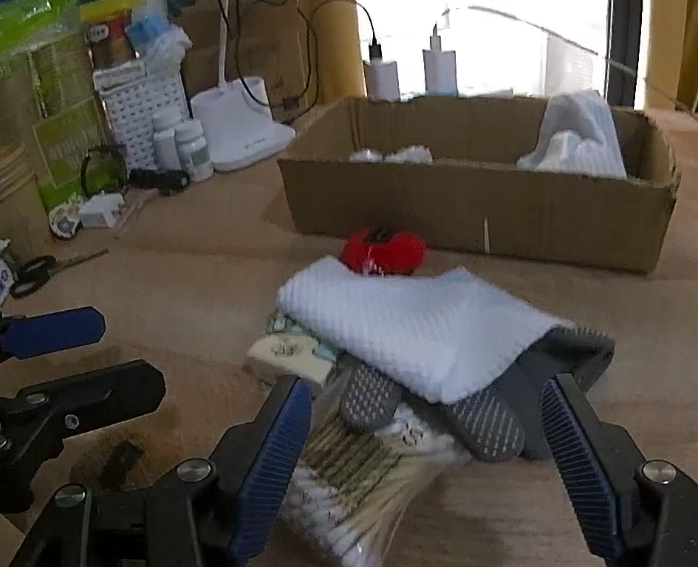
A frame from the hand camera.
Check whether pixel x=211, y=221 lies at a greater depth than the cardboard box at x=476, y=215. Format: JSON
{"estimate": true}
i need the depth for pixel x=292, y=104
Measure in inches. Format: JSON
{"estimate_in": 22.7}
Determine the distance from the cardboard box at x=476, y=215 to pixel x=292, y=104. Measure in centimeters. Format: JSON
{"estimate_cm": 40.0}
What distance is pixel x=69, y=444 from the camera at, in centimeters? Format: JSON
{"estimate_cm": 22.2}
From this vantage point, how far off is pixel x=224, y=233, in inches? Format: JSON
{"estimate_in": 14.6}
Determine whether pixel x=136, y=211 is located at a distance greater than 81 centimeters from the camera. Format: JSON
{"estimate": false}
